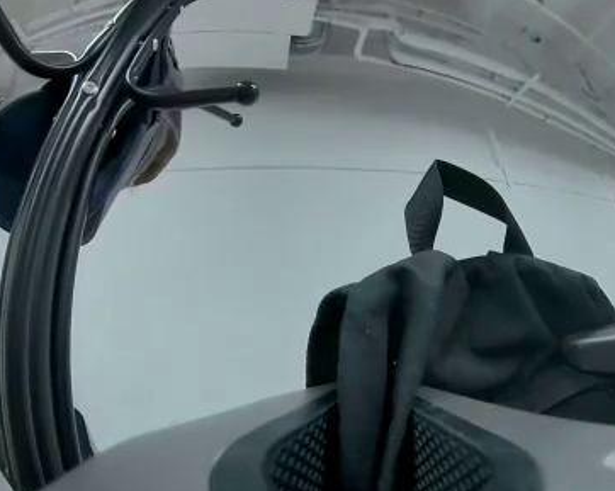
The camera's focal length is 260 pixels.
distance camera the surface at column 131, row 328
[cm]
107.9 centimeters.

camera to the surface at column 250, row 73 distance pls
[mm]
1696 millimeters.

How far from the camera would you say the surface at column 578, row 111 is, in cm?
136.1 centimeters.

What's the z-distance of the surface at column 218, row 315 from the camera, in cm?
114.2 centimeters.

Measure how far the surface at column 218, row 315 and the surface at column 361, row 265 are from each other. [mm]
724 millimeters.

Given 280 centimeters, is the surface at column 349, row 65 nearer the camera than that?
Yes.

